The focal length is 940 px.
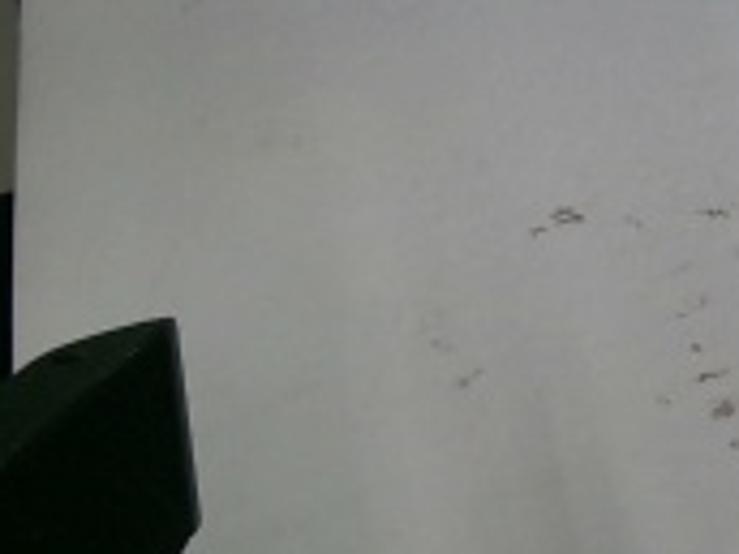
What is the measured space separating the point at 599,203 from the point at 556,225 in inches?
0.58

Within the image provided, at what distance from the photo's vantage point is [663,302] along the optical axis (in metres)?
0.251

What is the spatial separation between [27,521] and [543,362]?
19.0 cm

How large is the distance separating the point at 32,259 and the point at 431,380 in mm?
131

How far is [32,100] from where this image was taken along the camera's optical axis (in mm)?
342

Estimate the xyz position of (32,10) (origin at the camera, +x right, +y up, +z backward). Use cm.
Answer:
(-11.9, 9.7, -36.8)

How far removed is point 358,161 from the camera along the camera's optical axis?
0.301m

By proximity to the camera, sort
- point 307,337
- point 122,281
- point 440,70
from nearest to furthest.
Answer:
point 307,337, point 122,281, point 440,70

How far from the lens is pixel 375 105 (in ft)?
1.025

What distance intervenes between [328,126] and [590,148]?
0.085 metres

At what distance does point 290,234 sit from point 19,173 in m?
0.096

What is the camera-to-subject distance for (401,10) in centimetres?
33.4

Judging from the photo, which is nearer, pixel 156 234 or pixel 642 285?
pixel 642 285

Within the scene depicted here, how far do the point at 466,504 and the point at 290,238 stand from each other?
0.101 meters

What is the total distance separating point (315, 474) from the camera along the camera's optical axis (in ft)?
0.812

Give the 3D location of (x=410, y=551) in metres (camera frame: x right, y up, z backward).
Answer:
(0.011, -0.068, -0.231)

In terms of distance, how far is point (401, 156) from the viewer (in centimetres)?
29.8

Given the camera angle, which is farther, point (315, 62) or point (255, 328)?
point (315, 62)

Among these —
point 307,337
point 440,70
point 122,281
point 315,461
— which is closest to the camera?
point 315,461

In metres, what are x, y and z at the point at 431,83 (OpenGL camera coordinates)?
(0.021, 0.064, -0.312)

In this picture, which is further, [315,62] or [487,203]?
[315,62]

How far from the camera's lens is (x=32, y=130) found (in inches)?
13.17

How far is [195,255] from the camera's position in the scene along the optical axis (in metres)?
0.294
